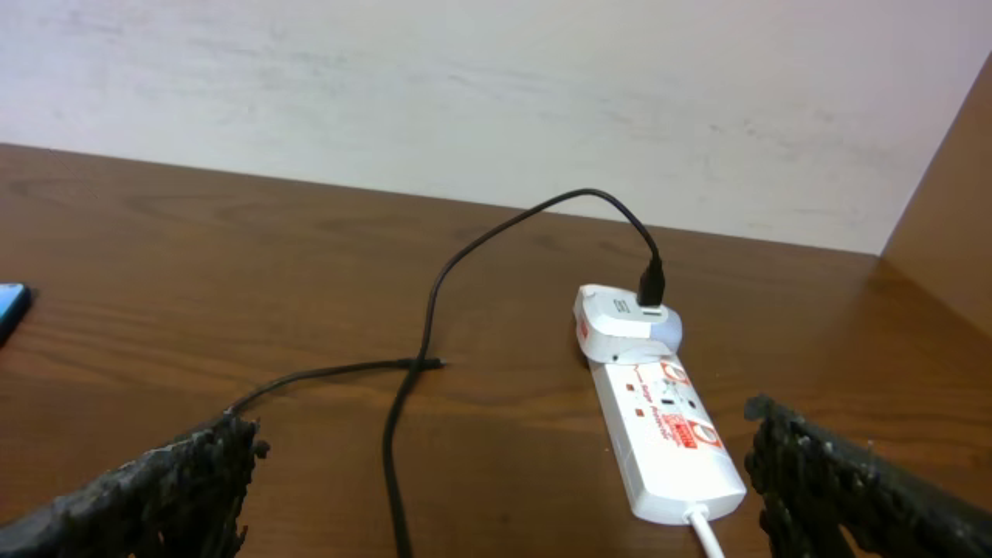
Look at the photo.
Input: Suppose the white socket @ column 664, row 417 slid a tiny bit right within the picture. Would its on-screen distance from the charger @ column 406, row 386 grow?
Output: Yes.
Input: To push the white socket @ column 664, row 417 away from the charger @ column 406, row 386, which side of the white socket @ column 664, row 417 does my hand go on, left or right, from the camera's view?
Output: Left.
